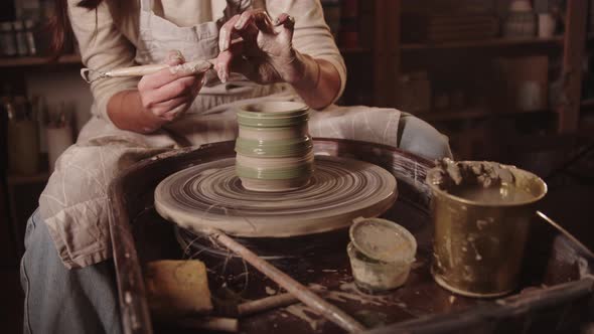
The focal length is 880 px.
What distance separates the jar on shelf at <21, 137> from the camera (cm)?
Approximately 223.0 cm.
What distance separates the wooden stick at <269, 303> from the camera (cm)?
Approximately 94.1 cm.
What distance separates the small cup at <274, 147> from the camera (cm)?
Approximately 111.6 cm.
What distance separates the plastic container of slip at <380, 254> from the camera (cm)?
Approximately 97.9 cm.
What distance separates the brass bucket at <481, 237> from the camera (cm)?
Approximately 92.2 cm.
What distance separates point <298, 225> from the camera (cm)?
Approximately 102.3 cm.
